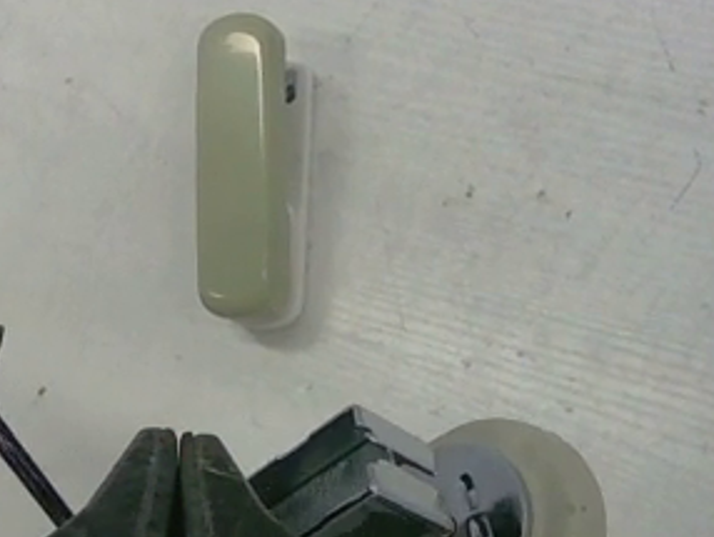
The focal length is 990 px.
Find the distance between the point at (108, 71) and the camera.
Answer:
about 40.8 cm
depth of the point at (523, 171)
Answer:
about 35.2 cm
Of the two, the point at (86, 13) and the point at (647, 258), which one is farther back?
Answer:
the point at (86, 13)
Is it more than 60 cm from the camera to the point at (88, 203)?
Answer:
nope
